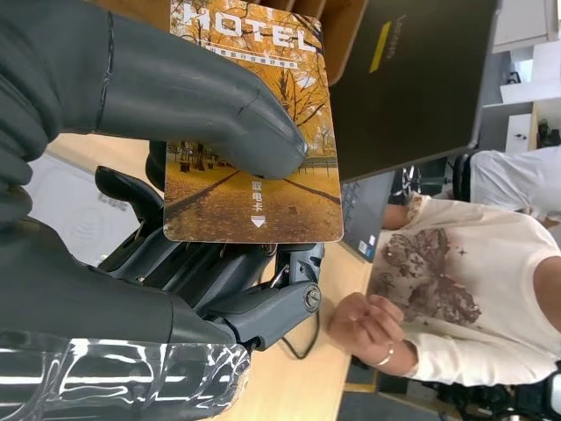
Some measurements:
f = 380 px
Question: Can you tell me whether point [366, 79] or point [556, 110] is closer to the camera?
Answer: point [366, 79]

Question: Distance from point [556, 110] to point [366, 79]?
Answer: about 100.4 inches

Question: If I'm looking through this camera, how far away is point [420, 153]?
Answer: about 12.0 inches

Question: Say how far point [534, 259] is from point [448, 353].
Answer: about 10.3 inches

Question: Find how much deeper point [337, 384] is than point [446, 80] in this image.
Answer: about 10.5 inches

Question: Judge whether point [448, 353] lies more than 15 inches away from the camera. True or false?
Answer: true

